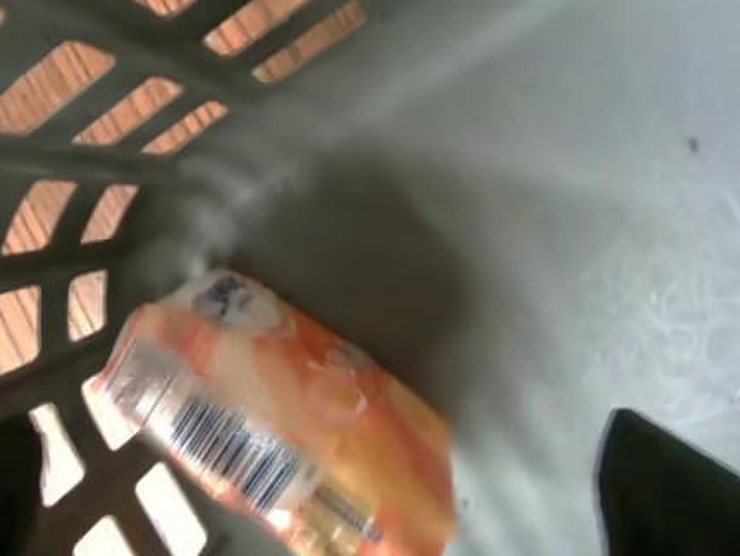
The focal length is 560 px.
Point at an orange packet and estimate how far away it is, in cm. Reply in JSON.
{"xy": [284, 427], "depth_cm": 11.2}
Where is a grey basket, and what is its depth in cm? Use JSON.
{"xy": [577, 160], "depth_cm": 13.4}
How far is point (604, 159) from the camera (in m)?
0.133
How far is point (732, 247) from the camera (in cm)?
12.9
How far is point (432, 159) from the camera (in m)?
0.142
